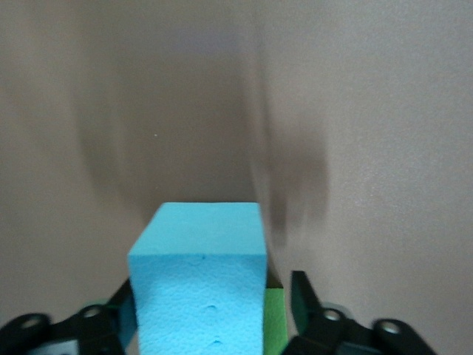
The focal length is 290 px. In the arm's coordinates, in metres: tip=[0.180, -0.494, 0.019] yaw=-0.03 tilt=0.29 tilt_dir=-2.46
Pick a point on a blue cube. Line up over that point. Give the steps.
Blue cube: pixel (198, 284)
Going straight down, the gripper lands at: (220, 289)
Offset right in the image: about 0.001 m
Offset up in the image: about 0.028 m
Image right, in the arm's axes = (cos(yaw), sin(yaw)) = (cos(-0.03), sin(-0.03)) = (1.000, -0.030)
Image up, in the arm's axes = (-sin(yaw), cos(yaw)) = (0.030, 1.000)
Move = offset right * image right + offset up * image up = 0.001 * (1.000, -0.030) + 0.028 * (0.030, 1.000) = (0.002, 0.028) m
Target = tip + move = (0.180, -0.494) + (0.002, 0.028) = (0.182, -0.466) m
Length of the move = sqrt(0.002^2 + 0.028^2) = 0.028 m
Lined up already (within 0.02 m)? 0.028 >= 0.02, so no
